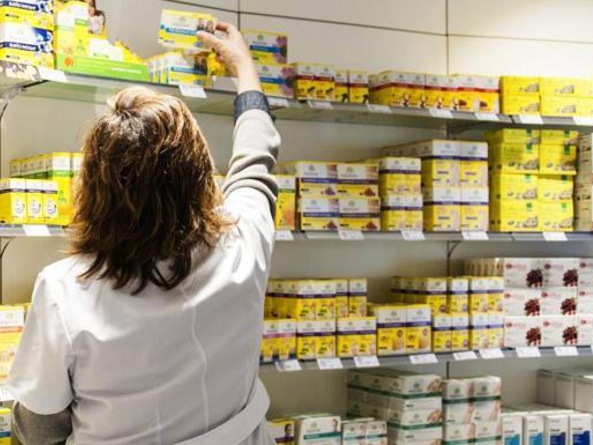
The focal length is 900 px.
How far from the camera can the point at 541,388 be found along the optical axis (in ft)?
17.2

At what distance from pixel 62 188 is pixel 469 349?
2.19 m

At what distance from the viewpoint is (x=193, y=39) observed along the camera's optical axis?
12.0 feet

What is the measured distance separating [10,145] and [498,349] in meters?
2.56

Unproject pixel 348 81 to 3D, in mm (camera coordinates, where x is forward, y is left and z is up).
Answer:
(4260, -246, 665)

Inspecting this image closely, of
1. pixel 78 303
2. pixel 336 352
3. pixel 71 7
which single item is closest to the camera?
pixel 78 303

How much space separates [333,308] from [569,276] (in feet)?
4.66

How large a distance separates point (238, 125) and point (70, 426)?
87 cm

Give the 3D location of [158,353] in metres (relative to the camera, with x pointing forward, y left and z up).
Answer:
(1.86, 0.29, -0.27)

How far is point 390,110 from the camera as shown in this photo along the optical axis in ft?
14.0

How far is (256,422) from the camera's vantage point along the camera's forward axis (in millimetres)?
2086

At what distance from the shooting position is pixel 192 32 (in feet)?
12.0

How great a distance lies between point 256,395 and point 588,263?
3.19 meters

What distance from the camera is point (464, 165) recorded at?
4.57 meters

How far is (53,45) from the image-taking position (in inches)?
136

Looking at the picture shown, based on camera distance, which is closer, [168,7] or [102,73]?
[102,73]

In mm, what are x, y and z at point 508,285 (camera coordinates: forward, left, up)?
(4721, -1105, -327)

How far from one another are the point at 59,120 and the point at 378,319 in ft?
5.72

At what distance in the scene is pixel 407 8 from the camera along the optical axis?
5019mm

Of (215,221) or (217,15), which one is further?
(217,15)

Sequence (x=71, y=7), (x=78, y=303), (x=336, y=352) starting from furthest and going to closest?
(x=336, y=352)
(x=71, y=7)
(x=78, y=303)

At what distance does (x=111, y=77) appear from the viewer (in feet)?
11.7
